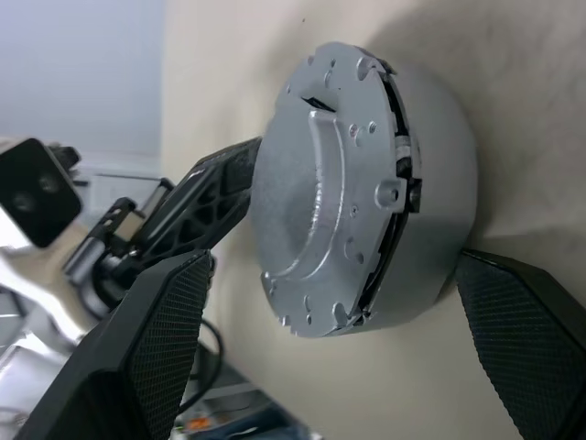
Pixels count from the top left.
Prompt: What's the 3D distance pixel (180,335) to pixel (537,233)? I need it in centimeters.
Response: about 8.5 centimeters

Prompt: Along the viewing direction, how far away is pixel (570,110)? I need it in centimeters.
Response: about 7.6 centimeters

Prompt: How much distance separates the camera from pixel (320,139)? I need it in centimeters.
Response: about 9.6 centimeters

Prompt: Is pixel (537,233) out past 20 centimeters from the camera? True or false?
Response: false

